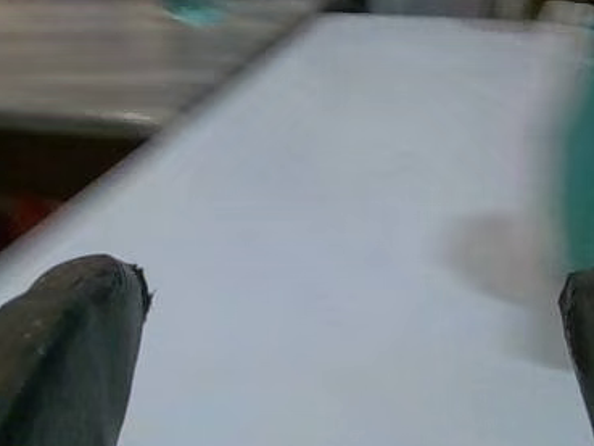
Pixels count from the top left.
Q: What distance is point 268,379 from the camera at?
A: 22.1 cm
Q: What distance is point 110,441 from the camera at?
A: 8.6 cm
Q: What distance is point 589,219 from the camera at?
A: 22.0 cm
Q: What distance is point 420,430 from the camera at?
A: 19.7 cm
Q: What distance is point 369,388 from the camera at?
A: 21.4 cm
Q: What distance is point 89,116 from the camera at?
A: 46.8 cm
